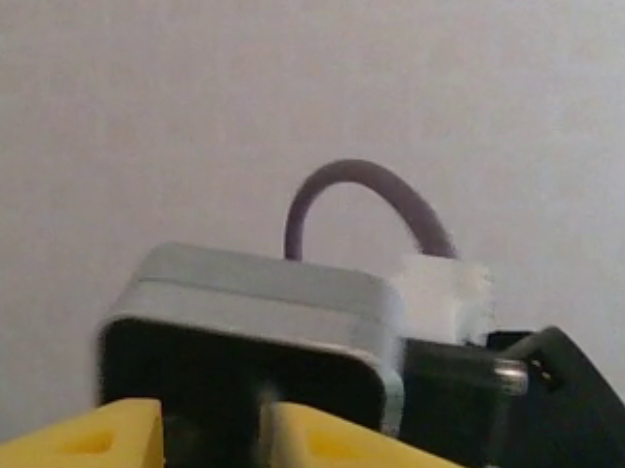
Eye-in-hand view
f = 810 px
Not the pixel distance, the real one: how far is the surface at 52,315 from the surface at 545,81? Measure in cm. About 43.9 cm
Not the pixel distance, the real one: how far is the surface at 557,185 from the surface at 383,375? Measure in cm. About 54.7 cm
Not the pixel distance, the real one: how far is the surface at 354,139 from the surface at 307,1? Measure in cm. About 11.2 cm
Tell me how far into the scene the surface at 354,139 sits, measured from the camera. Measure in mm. About 635 mm
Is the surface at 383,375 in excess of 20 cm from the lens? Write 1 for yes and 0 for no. 0
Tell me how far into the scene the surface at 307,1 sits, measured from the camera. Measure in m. About 0.617 m
